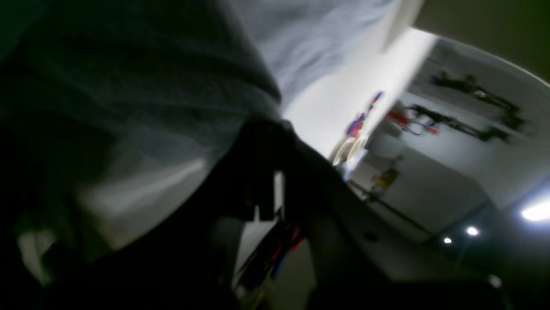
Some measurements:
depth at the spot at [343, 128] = 27.2 inches
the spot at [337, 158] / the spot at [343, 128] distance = 6.3 inches
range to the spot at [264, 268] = 26.4 inches
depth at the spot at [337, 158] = 32.3 inches
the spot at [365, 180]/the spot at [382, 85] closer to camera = The spot at [382, 85]
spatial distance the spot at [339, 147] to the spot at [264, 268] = 17.5 inches
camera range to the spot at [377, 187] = 167.3 inches
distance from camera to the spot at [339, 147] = 31.2 inches
